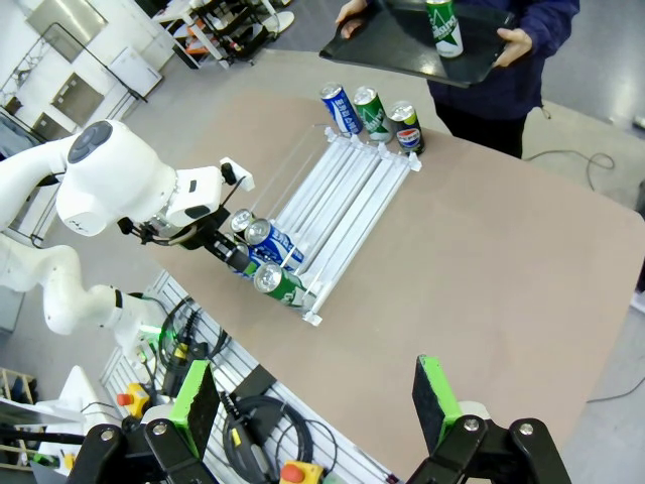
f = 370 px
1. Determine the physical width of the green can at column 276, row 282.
48 mm
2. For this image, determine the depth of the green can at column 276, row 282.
569 mm
